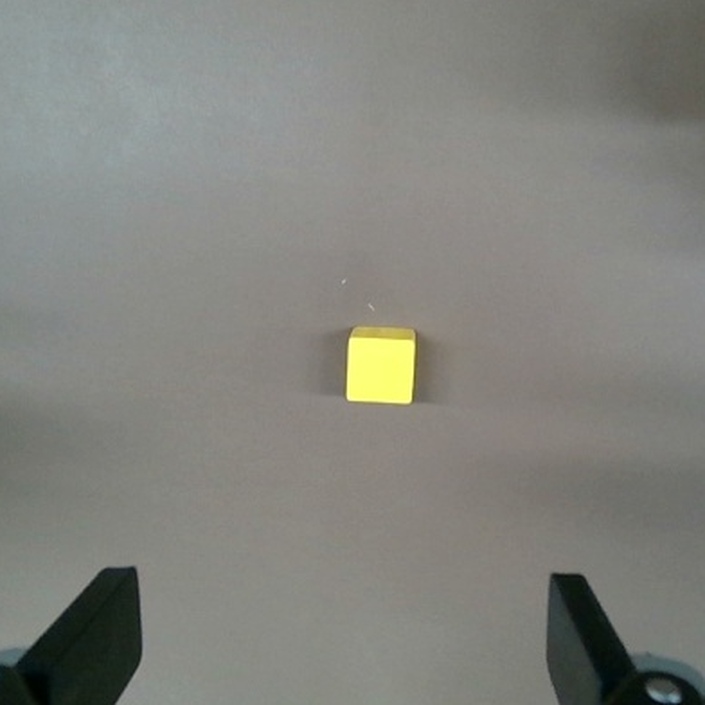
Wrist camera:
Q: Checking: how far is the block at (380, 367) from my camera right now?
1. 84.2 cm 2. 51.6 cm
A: 2. 51.6 cm
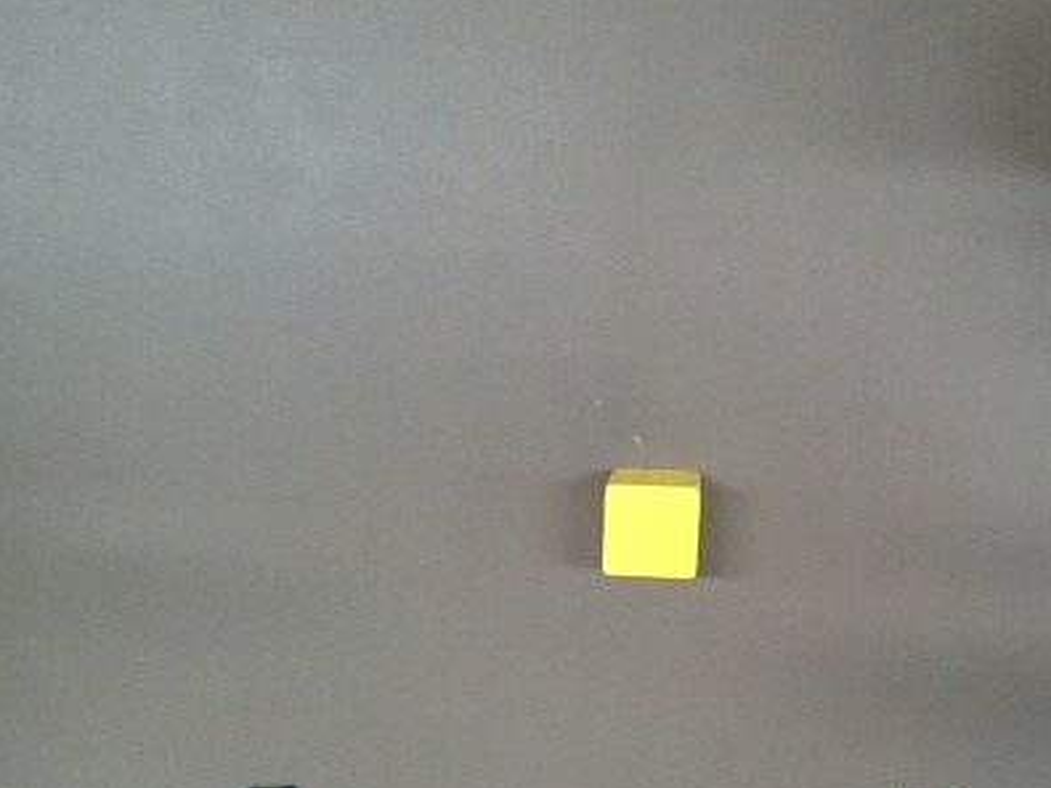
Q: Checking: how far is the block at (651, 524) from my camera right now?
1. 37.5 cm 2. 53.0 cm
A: 2. 53.0 cm
